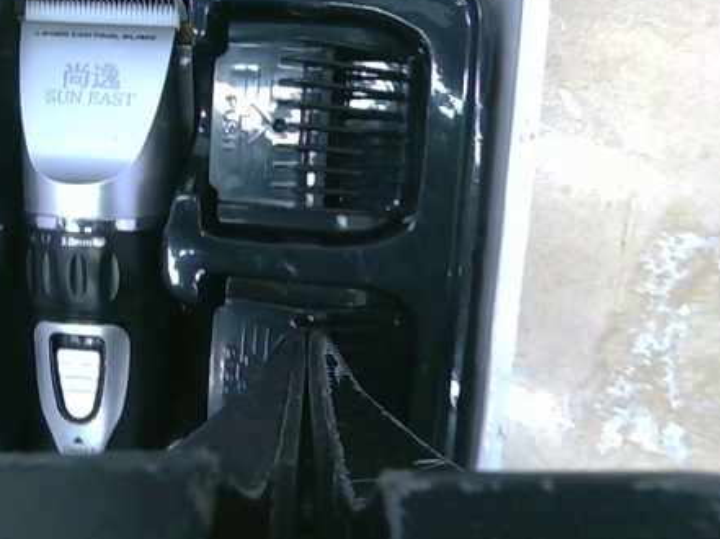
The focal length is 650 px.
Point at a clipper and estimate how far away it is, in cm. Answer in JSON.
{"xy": [106, 141], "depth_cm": 15.2}
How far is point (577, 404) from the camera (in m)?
0.21
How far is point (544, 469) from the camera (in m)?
0.21
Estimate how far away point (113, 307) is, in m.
0.15
